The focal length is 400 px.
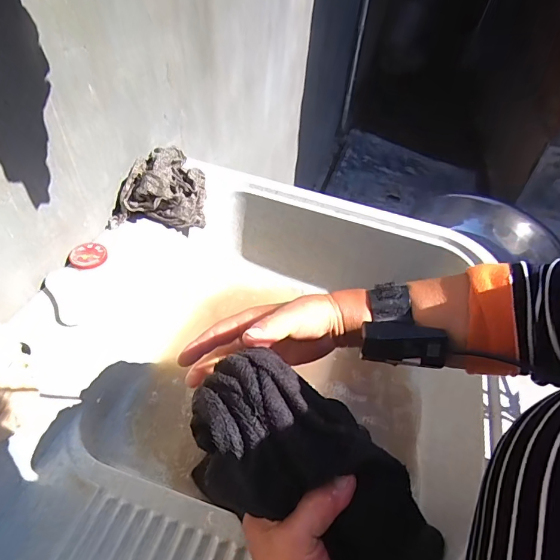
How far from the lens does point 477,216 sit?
186.8 cm

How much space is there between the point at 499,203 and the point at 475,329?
181.6cm

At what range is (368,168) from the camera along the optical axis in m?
2.646

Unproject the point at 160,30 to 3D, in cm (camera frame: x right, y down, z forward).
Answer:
(-17.6, -36.8, 58.9)

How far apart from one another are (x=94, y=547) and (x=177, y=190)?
42.5 cm

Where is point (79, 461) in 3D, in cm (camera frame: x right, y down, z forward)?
(-22.0, 20.0, 44.0)

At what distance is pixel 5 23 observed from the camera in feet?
1.184

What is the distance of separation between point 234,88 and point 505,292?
80.8 centimetres

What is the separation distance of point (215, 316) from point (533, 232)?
5.236 ft

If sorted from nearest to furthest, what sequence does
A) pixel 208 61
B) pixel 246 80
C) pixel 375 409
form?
pixel 375 409
pixel 208 61
pixel 246 80

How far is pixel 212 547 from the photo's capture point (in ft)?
1.229

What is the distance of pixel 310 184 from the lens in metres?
2.440

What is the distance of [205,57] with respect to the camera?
74.3cm

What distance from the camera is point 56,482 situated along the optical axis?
1.392ft

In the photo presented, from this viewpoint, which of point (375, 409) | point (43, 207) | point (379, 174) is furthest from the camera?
point (379, 174)

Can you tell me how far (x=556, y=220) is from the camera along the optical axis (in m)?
2.025

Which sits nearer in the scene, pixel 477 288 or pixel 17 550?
pixel 477 288

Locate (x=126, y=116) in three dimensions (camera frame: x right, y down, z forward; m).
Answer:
(-0.215, -0.229, 0.560)

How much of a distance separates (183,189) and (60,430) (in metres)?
0.340

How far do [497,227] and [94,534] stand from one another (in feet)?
6.154

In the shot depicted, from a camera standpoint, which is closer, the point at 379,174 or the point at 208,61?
the point at 208,61

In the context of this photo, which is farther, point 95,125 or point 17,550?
point 95,125

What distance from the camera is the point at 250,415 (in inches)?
9.75
